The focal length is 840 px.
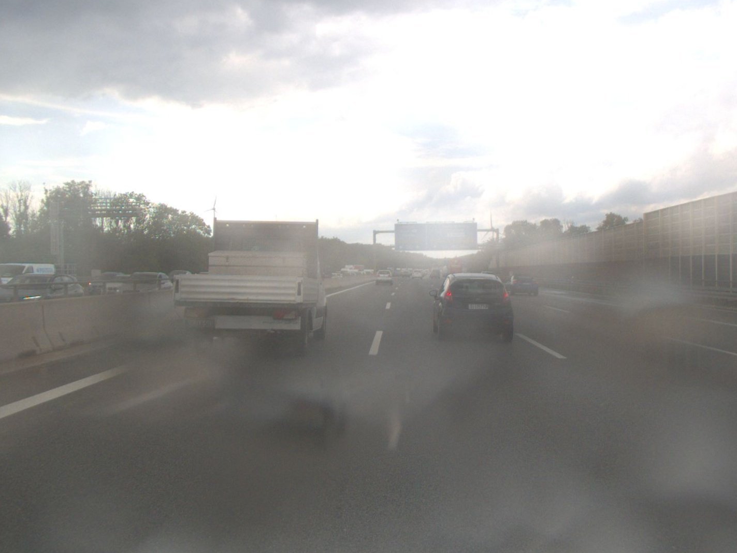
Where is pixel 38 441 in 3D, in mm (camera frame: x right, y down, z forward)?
(-2846, 1355, 7323)

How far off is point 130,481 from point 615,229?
3010 inches

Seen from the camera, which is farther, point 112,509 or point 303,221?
point 303,221

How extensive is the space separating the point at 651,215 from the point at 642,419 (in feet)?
169

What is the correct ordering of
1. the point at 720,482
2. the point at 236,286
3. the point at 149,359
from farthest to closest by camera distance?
1. the point at 149,359
2. the point at 236,286
3. the point at 720,482

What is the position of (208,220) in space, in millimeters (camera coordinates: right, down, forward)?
(-2747, -929, 14515)

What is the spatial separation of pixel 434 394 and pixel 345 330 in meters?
10.9

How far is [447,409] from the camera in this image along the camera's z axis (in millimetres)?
9439

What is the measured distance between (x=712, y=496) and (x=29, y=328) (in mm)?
11073

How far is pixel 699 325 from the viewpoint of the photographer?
25.4m

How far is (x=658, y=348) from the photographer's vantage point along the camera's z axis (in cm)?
1746

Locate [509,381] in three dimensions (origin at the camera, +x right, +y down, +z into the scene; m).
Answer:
(2.03, 1.45, 12.04)

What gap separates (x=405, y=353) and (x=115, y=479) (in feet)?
32.9

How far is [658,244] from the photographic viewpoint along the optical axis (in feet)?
182

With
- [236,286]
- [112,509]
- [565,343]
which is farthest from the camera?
[565,343]

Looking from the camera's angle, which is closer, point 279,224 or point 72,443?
point 72,443

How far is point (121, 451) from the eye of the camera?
7029 millimetres

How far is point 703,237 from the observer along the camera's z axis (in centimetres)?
4687

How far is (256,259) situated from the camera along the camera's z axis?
13865 millimetres

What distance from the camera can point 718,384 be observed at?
11807mm

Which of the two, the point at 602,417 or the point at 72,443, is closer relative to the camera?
the point at 72,443

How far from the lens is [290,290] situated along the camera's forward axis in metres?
11.8

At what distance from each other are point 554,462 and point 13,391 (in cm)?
684
